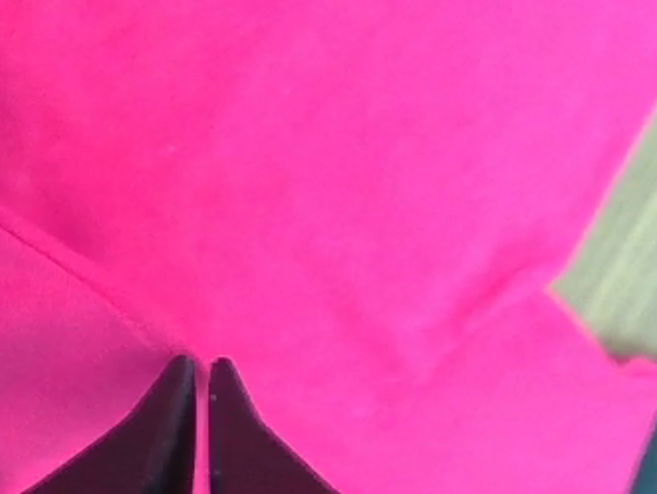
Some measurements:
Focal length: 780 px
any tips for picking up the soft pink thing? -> pinch it gently at a fold or edge and lift slowly so it doesn't bunch up.
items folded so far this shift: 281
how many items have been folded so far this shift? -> 281 items
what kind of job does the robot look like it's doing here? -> handling or folding fabric
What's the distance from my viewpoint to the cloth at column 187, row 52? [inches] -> approx. 7.1 inches
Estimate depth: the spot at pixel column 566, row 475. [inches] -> approx. 12.6 inches
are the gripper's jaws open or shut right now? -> they look almost closed, with just a thin gap between the tips.
